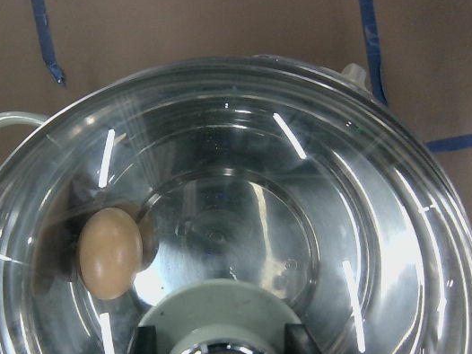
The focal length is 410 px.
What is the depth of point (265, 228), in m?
0.29
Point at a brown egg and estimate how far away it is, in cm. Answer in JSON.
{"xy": [109, 240], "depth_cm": 26.1}
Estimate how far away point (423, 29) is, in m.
0.30
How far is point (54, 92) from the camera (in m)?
0.33
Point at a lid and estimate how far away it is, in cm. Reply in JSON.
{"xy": [259, 171], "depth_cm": 27.6}
